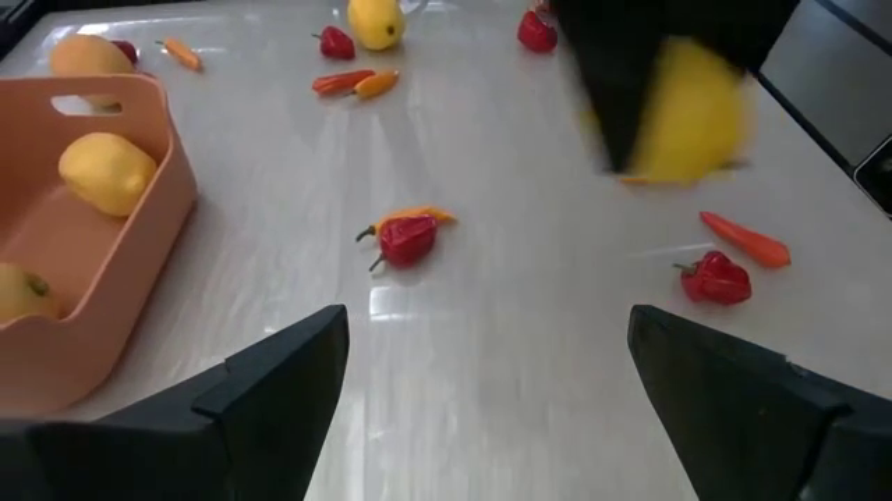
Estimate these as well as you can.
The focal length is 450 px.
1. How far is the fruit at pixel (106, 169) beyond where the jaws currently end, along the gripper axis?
approximately 18.6 cm
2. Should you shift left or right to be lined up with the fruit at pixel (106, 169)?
left
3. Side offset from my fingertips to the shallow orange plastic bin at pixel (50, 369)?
19.5 cm left
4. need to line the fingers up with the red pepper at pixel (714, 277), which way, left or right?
right
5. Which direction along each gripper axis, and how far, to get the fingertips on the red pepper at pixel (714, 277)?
13.1 cm right, then 3.8 cm down, then 12.5 cm forward
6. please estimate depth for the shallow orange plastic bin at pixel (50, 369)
approximately 20.7 cm
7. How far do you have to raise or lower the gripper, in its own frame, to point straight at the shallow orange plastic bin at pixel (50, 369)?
6.5 cm down
